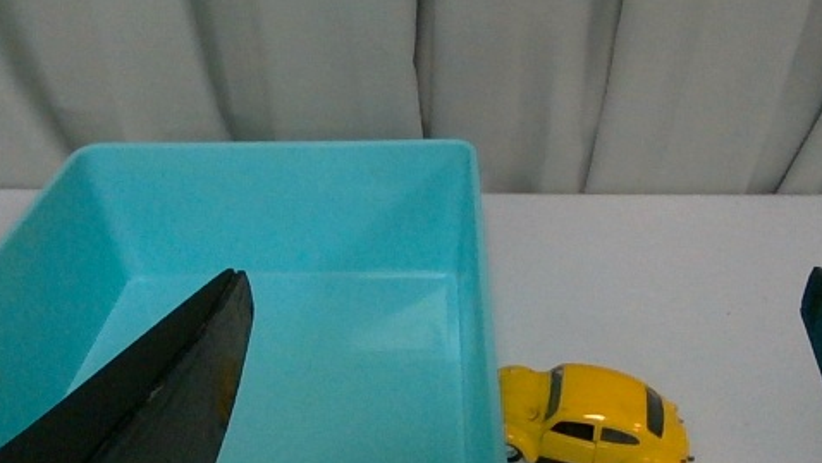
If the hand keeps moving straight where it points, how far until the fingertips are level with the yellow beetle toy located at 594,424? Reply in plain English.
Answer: Along where the gripper points, the separation between its tips and the yellow beetle toy located at 594,424 is 0.134 metres.
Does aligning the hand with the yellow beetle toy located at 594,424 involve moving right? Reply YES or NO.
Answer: YES.
